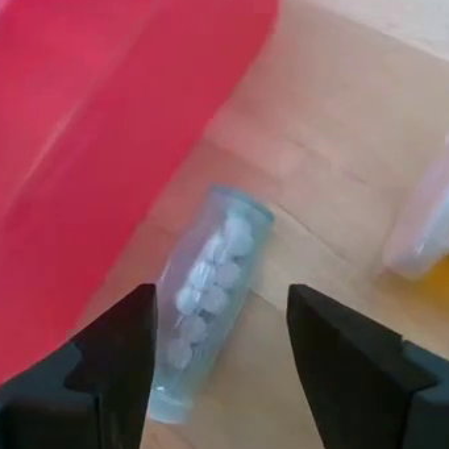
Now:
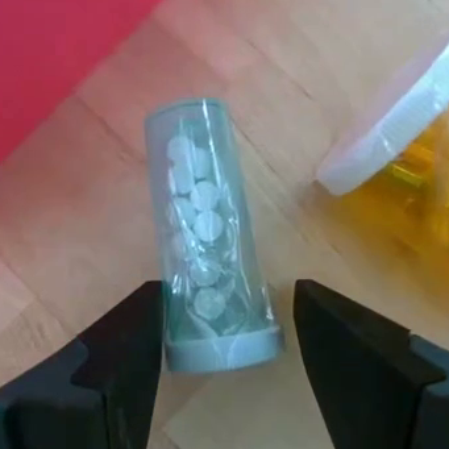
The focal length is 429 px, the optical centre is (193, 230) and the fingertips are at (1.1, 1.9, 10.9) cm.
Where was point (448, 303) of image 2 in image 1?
out of view
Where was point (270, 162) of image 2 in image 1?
[338, 250]
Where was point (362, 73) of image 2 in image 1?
[411, 149]
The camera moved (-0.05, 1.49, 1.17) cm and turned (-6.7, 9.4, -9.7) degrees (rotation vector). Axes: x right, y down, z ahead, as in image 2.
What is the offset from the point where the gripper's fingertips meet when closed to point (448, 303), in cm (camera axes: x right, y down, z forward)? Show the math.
In image 1: out of view, so can't triangulate
Depth by eye ~ 11.6 cm
Right of the camera = (x - centre x) * depth / focal length = (448 - 193) * 11.6 / 429 = 6.9 cm
Down from the camera = (y - centre y) * depth / focal length = (303 - 230) * 11.6 / 429 = 2.0 cm
From the fingertips = (right, down, depth) - fingertips = (6.9, 2.0, 11.6) - (1.1, 1.9, 10.9) = (5.8, 0.1, 0.7) cm
If I closed now, would that point be between the fingertips? no
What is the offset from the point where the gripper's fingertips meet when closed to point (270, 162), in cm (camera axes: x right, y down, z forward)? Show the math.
In image 1: (338, 250)
Lens distortion: small
Without the rotation = (338, 250) rotated by (6.7, -9.4, 9.7) degrees = (262, 217)
Disparity in y = 217 - 162 = 55 px
Pixels from centre = 217 - 230 = -13 px
Depth = (focal length * move down - pixels from centre * move ahead) / disparity = (429 * 1.49 - (-13) * 1.17) / 55 = (639.21 - (-15.21)) / 55 = 654.42 / 55 = 11.9 cm
Right of the camera = (x - centre x) * depth / focal length = (270 - 193) * 11.9 / 429 = 2.1 cm
Down from the camera = (y - centre y) * depth / focal length = (162 - 230) * 11.9 / 429 = -1.9 cm
From the fingertips = (right, down, depth) - fingertips = (2.1, -1.9, 11.9) - (1.1, 1.9, 10.9) = (1.0, -3.8, 1.0) cm
If I closed now, would that point be between the fingertips? no
